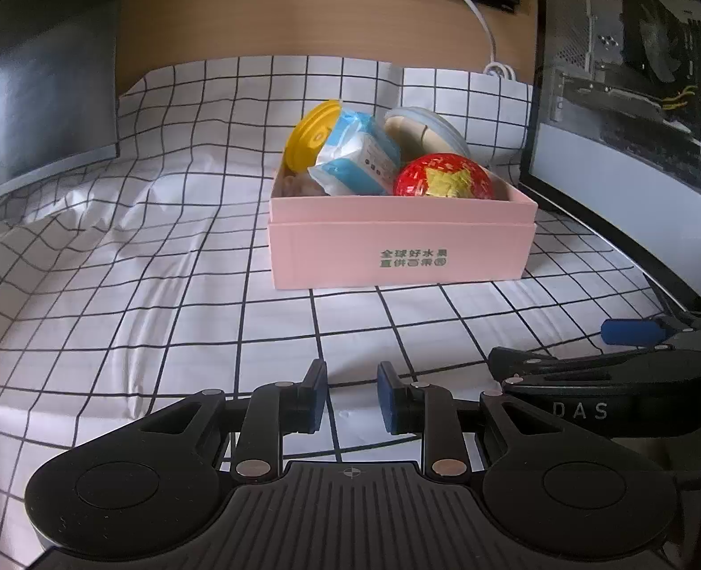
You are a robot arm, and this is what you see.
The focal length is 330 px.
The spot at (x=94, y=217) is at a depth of 0.313 metres.
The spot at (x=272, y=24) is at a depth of 0.345 metres.
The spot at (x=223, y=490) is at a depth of 0.051 metres.
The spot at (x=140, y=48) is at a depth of 0.324 metres.
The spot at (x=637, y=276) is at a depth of 0.285 metres.
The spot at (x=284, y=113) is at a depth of 0.403 metres.
